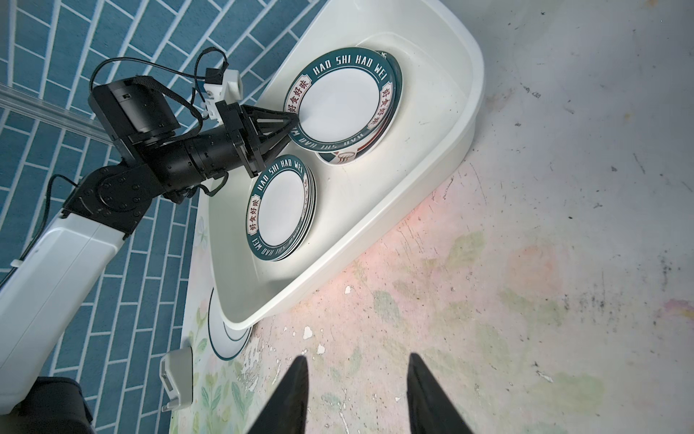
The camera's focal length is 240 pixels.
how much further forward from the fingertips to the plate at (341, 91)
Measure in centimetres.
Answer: 37 cm.
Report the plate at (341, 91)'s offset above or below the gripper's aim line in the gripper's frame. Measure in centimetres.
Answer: Up 9 cm.
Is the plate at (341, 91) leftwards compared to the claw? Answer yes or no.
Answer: Yes.
